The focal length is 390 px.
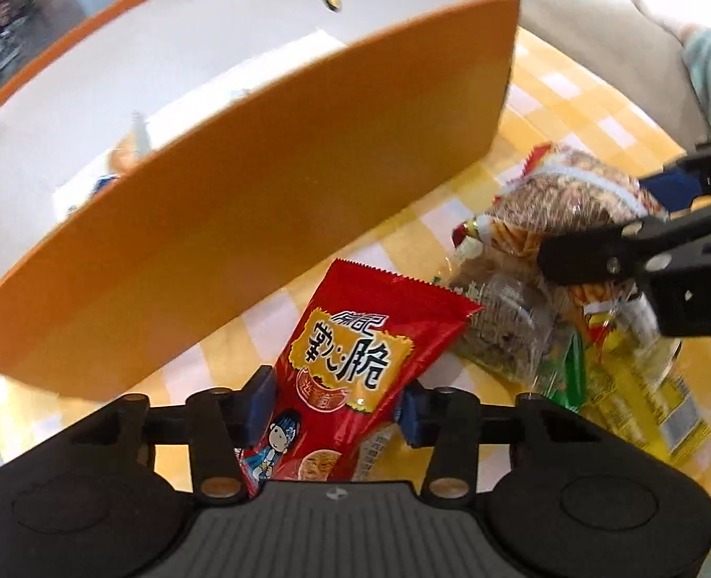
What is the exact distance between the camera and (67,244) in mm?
93

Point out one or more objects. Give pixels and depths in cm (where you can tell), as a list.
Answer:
- clear crinkly packet [507, 335]
- yellow pack [647, 403]: 14.1 cm
- shiny red snack bag [361, 367]: 12.6 cm
- green wrapper [572, 372]: 14.3 cm

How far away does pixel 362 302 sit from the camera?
137 millimetres

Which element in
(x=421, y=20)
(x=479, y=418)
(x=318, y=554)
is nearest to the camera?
(x=318, y=554)

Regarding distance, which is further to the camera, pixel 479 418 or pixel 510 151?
pixel 510 151

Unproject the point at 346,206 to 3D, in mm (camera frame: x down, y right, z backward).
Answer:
(-37, -4, -171)

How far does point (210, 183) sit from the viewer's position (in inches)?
4.51

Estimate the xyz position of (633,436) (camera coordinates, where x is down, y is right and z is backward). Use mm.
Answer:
(69, 131, -139)

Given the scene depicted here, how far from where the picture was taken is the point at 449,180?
0.692 feet

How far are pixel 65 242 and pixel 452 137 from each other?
170 millimetres

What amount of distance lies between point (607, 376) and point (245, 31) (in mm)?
340

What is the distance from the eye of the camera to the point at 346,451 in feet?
0.397

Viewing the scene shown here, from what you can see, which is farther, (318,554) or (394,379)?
(394,379)

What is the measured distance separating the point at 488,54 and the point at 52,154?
1.022 feet

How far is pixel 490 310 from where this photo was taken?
14.2 cm

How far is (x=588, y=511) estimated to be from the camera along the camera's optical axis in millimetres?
48

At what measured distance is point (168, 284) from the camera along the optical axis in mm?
138

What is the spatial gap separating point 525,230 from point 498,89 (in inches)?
3.62
